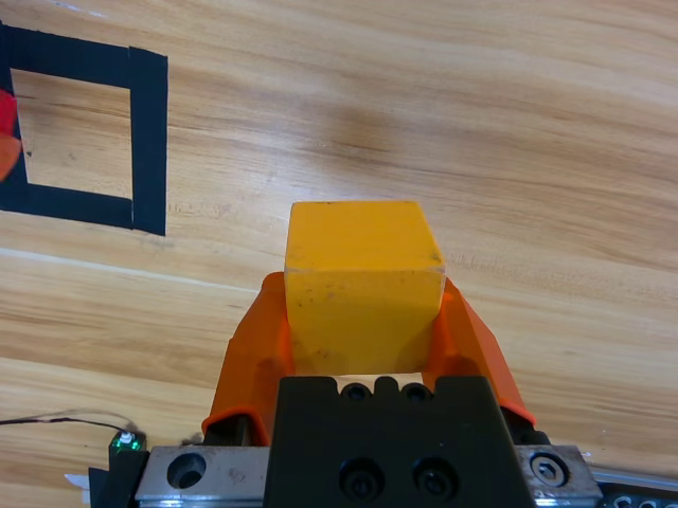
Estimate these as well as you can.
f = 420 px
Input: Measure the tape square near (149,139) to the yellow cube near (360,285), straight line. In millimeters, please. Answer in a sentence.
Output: The estimated distance from the yellow cube to the tape square is 183 mm.
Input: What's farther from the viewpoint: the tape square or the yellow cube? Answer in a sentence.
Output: When the tape square and the yellow cube are compared by camera distance, the farther is the tape square.
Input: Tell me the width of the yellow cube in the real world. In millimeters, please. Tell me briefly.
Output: Width-wise, the yellow cube comes in at 42 mm.
